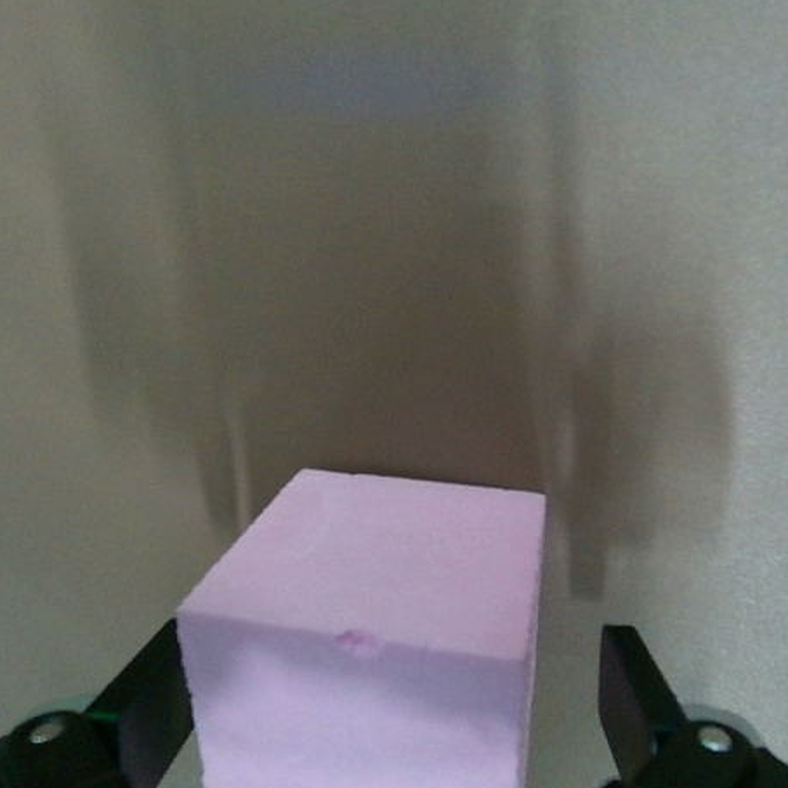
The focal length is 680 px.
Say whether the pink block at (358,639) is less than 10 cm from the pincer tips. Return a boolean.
True

